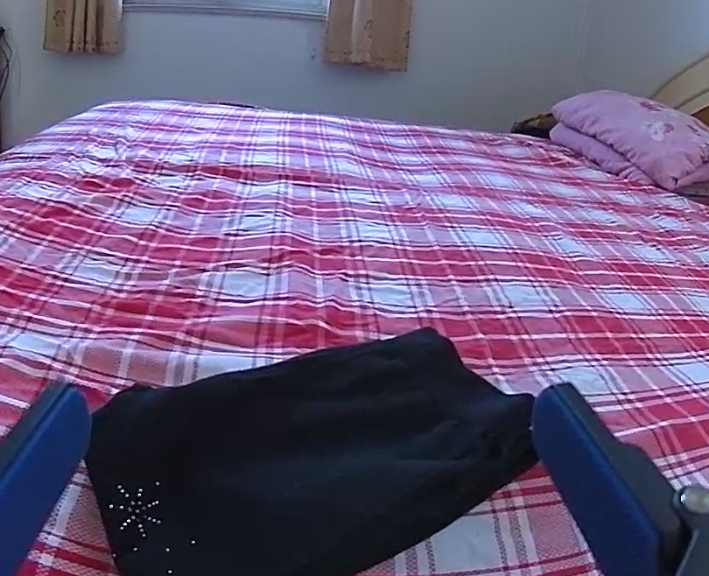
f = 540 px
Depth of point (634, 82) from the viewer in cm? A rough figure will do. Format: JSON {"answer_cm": 191}
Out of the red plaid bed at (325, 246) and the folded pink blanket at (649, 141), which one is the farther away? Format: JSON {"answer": "folded pink blanket"}
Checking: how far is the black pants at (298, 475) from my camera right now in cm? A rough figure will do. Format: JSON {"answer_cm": 31}
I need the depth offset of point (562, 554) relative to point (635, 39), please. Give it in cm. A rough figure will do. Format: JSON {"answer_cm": -157}
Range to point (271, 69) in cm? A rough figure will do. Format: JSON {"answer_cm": 220}
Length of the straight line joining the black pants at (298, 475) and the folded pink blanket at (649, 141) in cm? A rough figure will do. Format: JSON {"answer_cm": 133}
